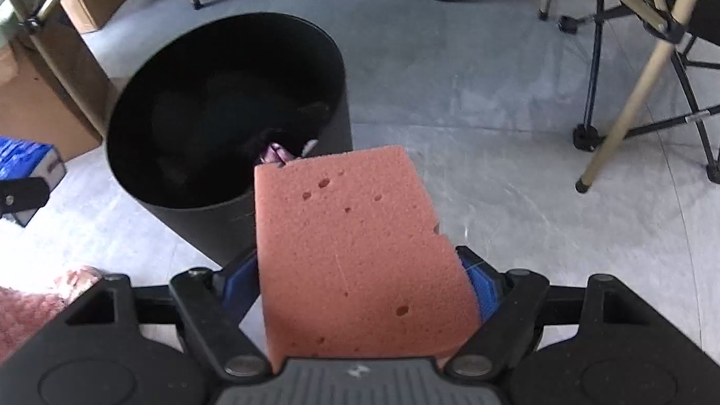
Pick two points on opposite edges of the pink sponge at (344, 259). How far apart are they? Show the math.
Actual size: about 6.3 cm
Edges: (259, 270), (455, 246)
Apparent size = sqrt((455 - 259)^2 + (270 - 246)^2) = 197 px
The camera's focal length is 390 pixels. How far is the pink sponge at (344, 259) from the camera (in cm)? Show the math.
Depth = focal length * actual size / apparent size = 390 * 6.3 / 197 = 12.5 cm
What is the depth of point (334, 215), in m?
0.13
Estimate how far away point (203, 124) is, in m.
0.42
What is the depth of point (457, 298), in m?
0.11
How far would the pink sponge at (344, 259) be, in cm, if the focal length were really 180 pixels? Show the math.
Depth = focal length * actual size / apparent size = 180 * 6.3 / 197 = 5.8 cm
